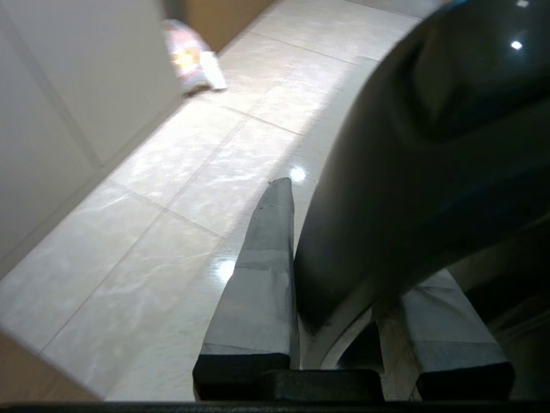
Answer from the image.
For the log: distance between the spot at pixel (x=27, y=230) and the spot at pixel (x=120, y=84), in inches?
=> around 24.0 in
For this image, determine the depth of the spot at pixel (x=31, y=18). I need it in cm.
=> around 106.6 cm
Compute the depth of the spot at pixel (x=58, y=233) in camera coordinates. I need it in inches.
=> around 54.4 in
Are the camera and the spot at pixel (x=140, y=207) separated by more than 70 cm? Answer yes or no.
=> yes
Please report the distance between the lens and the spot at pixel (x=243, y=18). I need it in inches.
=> around 83.6 in
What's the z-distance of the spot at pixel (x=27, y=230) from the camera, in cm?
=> around 130.0 cm
